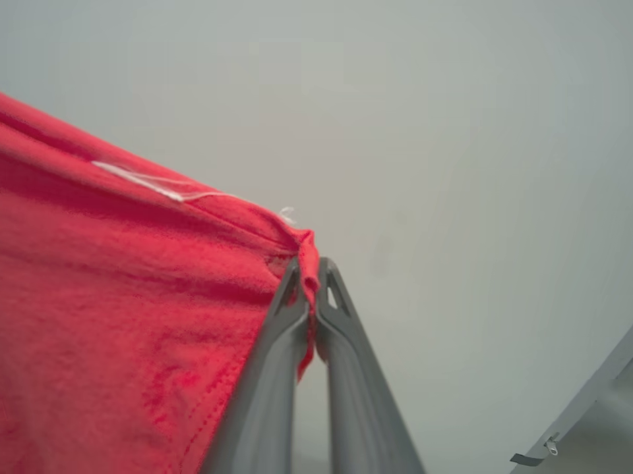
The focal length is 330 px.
Depth of the spot at pixel 527,295 from the viewer?
A) 9.0 cm
B) 39.1 cm
C) 24.0 cm
D) 14.7 cm
B
how far is the spot at pixel 498,176 from the spot at pixel 585,365 in real life
A) 27.8 cm
B) 15.6 cm
C) 49.6 cm
D) 88.4 cm
A
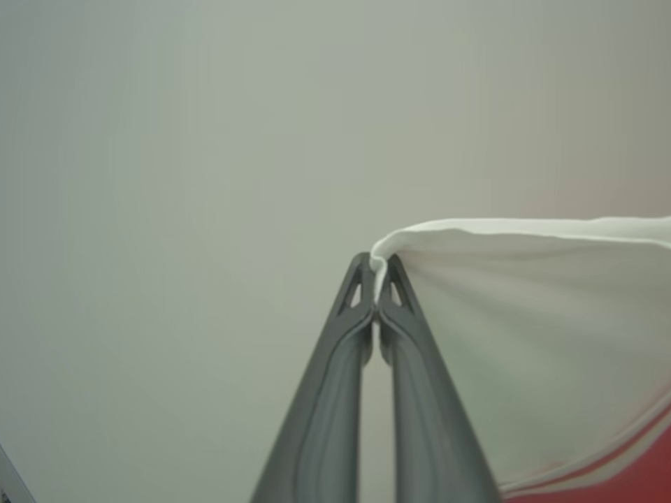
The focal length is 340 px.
Depth of the spot at pixel 478,33 from the viewer?
A) 21.1 cm
B) 14.2 cm
C) 31.3 cm
C
how far is the spot at pixel 608,133 from the pale wall at 196,140 in real life
A) 20.2 cm
B) 40.9 cm
B
